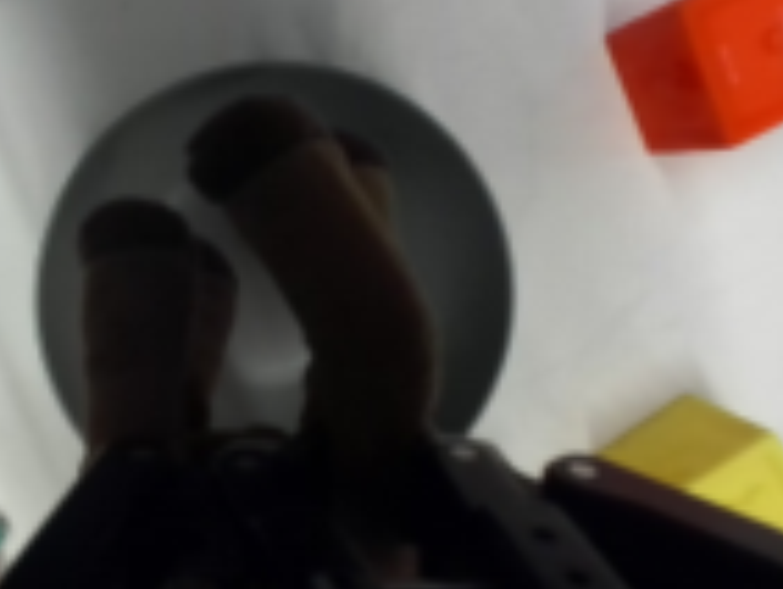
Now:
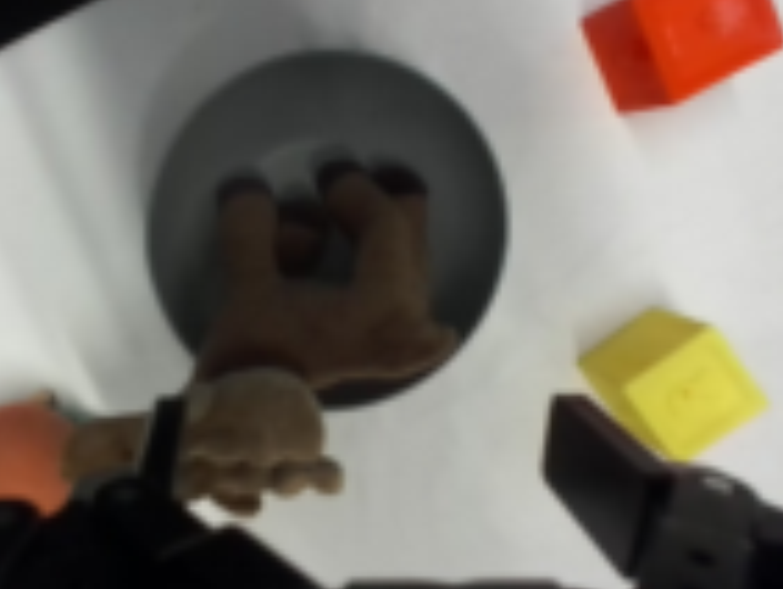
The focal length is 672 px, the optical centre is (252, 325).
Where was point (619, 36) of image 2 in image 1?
[656, 56]
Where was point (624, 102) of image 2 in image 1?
[659, 142]
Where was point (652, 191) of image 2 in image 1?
[690, 252]
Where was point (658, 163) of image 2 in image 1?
[698, 217]
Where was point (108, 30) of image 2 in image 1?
[6, 32]
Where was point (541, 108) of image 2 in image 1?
[554, 144]
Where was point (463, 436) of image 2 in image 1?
hidden
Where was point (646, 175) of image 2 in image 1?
[684, 231]
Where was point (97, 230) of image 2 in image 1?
out of view
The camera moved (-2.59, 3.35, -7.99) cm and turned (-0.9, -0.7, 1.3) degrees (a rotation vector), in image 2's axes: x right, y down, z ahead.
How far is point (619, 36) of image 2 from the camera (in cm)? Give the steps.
Match in image 1: (656, 56)
Lens distortion: small
Corrected for the turn = (656, 56) rotated by (0.9, 0.7, -1.3) degrees = (664, 32)
Parallax in x = 664 - 619 = 45 px
Pixels from centre = 664 - 252 = 412 px
Depth = (focal length × move right - pixels from centre × move ahead) / parallax = (672 × (-2.59) - 412 × (-7.99)) / 45 = (-1740.48 - (-3291.88)) / 45 = 1551.4 / 45 = 34.5 cm
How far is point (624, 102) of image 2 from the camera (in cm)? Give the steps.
Match in image 1: (659, 142)
Lens distortion: small
Corrected for the turn = (659, 142) rotated by (0.9, 0.7, -1.3) degrees = (668, 120)
Parallax in x = 668 - 624 = 44 px
Pixels from centre = 668 - 252 = 416 px
Depth = (focal length × move right - pixels from centre × move ahead) / parallax = (672 × (-2.59) - 416 × (-7.99)) / 44 = (-1740.48 - (-3323.84)) / 44 = 1583.36 / 44 = 36.0 cm
